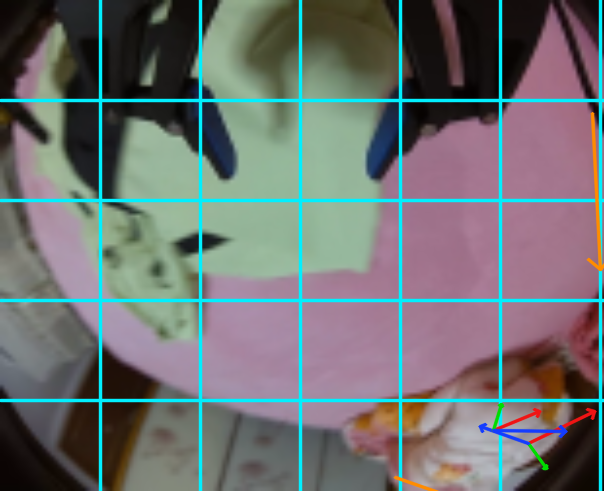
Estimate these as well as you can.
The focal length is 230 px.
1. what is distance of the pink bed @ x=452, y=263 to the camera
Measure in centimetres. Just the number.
25.6
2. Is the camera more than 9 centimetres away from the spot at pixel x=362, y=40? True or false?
True
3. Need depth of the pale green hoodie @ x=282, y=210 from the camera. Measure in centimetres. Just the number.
23.5
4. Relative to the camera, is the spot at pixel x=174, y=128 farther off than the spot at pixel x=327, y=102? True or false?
False
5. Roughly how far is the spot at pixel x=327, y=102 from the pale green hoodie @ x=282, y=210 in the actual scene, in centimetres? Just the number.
11.5
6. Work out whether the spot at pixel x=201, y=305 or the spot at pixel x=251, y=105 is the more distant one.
spot at pixel x=201, y=305
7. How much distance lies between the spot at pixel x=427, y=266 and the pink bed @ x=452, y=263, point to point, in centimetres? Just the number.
3.7
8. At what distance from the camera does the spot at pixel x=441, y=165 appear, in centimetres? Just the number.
19.2
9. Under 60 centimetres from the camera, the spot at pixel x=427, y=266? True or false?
True
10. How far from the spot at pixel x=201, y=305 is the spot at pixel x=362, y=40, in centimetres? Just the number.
43.6
